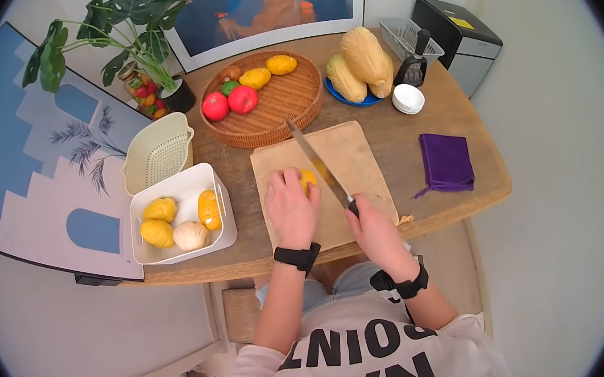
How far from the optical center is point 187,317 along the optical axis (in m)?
0.804

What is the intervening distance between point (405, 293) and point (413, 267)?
0.047m

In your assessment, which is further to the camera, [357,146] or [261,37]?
[261,37]

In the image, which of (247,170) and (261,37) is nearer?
(247,170)

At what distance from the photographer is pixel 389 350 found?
0.208 metres

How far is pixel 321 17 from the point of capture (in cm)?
62.6

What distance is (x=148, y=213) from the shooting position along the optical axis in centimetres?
42.1

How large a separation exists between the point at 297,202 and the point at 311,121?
0.275m

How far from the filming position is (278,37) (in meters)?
0.656

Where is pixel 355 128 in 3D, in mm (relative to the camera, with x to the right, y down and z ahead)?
(128, -146, 518)

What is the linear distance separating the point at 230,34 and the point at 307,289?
83.1 centimetres

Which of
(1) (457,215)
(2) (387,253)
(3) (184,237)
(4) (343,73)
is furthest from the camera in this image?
(4) (343,73)

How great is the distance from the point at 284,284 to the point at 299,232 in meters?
0.087

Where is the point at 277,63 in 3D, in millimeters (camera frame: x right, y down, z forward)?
(-70, -363, 576)

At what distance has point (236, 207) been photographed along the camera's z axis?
489 mm

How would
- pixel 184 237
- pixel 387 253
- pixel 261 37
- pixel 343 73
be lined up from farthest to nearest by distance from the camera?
pixel 261 37 > pixel 343 73 > pixel 184 237 > pixel 387 253

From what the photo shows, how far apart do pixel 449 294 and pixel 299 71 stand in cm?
138.2

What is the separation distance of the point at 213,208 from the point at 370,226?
0.977 feet

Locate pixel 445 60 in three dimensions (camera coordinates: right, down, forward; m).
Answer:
(0.528, -0.472, 0.598)

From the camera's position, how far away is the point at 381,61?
437 millimetres

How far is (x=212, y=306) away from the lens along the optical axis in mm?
1067

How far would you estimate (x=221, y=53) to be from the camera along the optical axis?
672mm

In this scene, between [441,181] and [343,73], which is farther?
[343,73]
